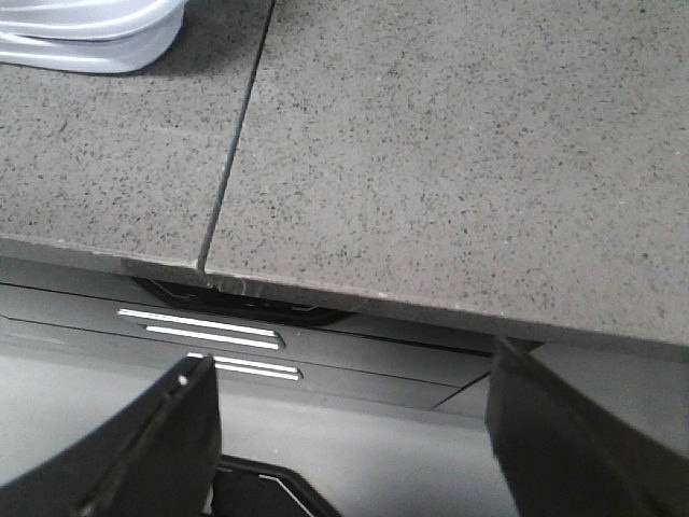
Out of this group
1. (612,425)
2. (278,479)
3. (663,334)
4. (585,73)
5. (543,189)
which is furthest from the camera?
(278,479)

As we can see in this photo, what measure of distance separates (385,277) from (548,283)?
0.084m

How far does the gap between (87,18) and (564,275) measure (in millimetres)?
286

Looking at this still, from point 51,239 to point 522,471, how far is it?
0.273m

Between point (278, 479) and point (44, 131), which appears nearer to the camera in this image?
point (44, 131)

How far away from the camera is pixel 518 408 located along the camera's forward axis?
98mm

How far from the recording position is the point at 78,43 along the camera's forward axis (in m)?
0.306

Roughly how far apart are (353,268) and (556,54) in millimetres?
188

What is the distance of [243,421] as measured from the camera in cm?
100.8

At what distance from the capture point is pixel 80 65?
1.042ft

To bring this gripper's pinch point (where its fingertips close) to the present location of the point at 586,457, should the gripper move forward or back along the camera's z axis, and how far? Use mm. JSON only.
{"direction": "back", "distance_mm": 43}

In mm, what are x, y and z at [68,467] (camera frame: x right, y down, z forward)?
(-37, 30, 74)

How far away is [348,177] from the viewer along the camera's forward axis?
300mm

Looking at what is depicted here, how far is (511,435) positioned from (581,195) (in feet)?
0.741

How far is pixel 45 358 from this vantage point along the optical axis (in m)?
1.036

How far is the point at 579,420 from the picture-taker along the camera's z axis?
82 millimetres

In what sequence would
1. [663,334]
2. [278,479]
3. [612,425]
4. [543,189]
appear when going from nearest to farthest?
[612,425] → [663,334] → [543,189] → [278,479]

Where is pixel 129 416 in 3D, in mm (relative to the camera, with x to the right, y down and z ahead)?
(-35, 28, 87)

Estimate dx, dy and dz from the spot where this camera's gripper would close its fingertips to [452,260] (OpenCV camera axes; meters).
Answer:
(0.056, -0.024, 0.165)

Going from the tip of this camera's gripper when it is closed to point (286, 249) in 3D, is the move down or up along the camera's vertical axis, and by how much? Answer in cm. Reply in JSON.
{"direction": "up", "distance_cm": 3.0}

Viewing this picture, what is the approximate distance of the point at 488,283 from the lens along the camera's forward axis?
0.908 ft

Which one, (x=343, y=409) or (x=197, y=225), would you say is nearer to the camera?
(x=197, y=225)

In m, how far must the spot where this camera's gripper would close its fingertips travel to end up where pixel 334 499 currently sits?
0.951

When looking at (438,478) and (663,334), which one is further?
(438,478)

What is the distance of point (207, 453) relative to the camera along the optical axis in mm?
107

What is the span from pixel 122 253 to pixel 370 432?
80.9 cm

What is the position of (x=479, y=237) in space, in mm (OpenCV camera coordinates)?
(75, -5, 286)
